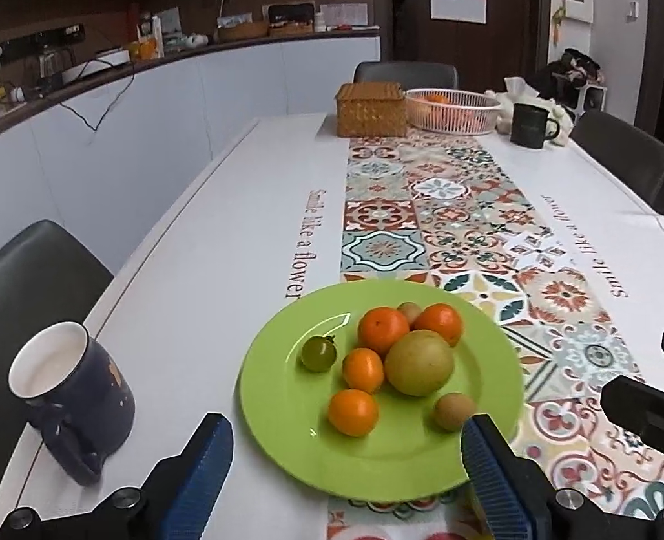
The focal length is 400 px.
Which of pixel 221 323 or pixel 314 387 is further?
pixel 221 323

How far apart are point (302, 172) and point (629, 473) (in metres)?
0.648

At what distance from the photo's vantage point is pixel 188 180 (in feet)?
5.543

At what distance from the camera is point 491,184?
618 millimetres

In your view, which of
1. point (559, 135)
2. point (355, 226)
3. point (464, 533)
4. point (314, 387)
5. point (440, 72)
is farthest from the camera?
point (440, 72)

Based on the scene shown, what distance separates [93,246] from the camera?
1.033 meters

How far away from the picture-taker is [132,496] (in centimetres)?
7.2

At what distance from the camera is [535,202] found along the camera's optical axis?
0.566 meters

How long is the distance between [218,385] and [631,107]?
6.937ft

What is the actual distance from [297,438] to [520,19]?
2.528 m

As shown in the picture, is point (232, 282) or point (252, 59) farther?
point (252, 59)

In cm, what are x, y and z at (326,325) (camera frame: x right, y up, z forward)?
(-0.5, -4.9, 34.6)

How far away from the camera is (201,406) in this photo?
29.3cm

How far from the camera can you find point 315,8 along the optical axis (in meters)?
1.746

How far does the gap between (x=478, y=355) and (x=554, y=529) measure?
25.1cm

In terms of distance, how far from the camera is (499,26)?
6.158 feet

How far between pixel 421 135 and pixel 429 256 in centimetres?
52.1

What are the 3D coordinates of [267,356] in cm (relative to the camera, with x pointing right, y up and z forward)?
(-5.2, -6.8, 31.0)

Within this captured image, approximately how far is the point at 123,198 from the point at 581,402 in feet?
4.392

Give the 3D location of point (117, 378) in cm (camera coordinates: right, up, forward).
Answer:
(-16.5, -7.8, 26.4)

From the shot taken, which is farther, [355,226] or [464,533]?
[355,226]

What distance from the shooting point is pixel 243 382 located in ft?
0.936

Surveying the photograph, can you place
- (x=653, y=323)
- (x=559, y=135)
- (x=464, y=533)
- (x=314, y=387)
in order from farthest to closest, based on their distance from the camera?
(x=559, y=135)
(x=653, y=323)
(x=314, y=387)
(x=464, y=533)
